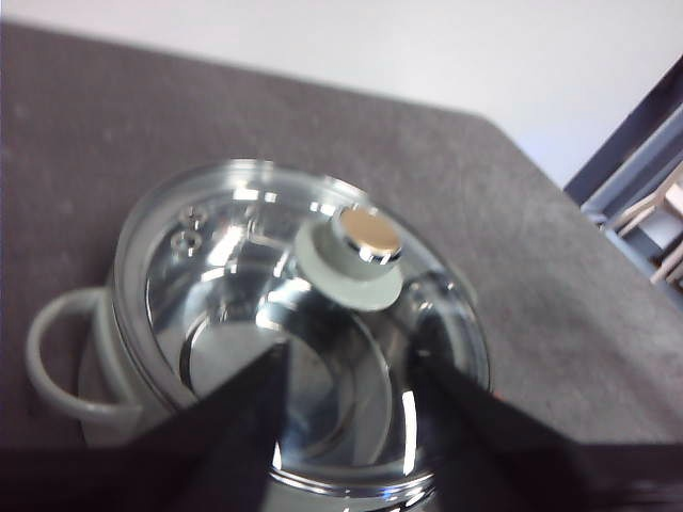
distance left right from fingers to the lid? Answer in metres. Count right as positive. -0.078
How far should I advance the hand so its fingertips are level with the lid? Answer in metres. 0.225
